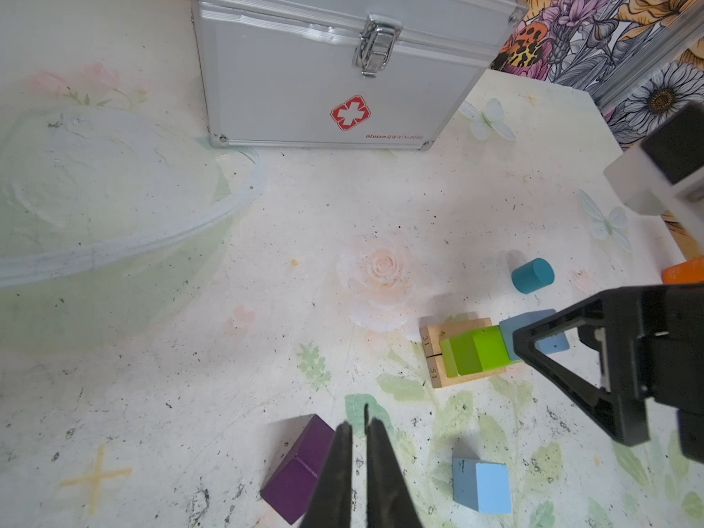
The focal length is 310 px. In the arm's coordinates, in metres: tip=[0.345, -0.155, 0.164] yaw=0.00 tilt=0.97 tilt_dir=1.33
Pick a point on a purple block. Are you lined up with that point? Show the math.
Purple block: pixel (288, 490)
Going straight down, the gripper lands at: (289, 437)
Offset right in the image ≈ 0.001 m
Offset up in the image ≈ -0.027 m
Image right, in the arm's axes = (cos(yaw), sin(yaw)) = (cos(0.00), sin(0.00)) = (1.000, 0.000)
Image up, in the arm's axes = (-sin(yaw), cos(yaw)) = (0.000, 1.000)
Move = offset right × image right + offset up × image up = 0.001 × (1.000, 0.000) + (-0.027) × (0.000, 1.000) = (0.001, -0.027) m
Target = tip + move = (0.345, -0.155) + (0.001, -0.027) = (0.346, -0.182) m
Distance to move = √(0.001² + (-0.027)²) = 0.027 m
Lined up (within 0.02 m)? 0.027 ≥ 0.02, so no
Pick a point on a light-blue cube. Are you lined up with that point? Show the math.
Light-blue cube: pixel (481, 482)
Going straight down, the gripper lands at: (289, 437)
Offset right in the image ≈ 0.139 m
Offset up in the image ≈ -0.029 m
Image right, in the arm's axes = (cos(yaw), sin(yaw)) = (cos(0.00), sin(0.00)) = (1.000, 0.000)
Image up, in the arm's axes = (-sin(yaw), cos(yaw)) = (0.000, 1.000)
Move = offset right × image right + offset up × image up = 0.139 × (1.000, 0.000) + (-0.029) × (0.000, 1.000) = (0.139, -0.029) m
Target = tip + move = (0.345, -0.155) + (0.139, -0.029) = (0.484, -0.184) m
Distance to move = √(0.139² + (-0.029)²) = 0.142 m
Lined up (within 0.02 m)? 0.142 ≥ 0.02, so no
